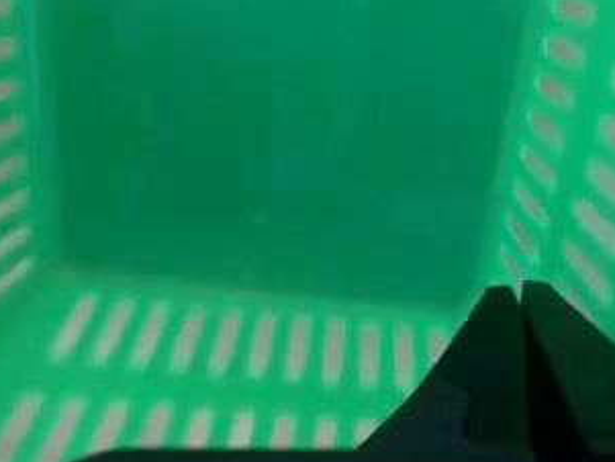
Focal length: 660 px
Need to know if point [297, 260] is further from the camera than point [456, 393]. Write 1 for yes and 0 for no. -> 1
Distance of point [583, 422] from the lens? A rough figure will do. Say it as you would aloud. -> Sixty-one millimetres
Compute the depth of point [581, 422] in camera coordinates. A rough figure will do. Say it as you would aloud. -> Sixty-one millimetres
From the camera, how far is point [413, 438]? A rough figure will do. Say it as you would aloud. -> Sixty millimetres
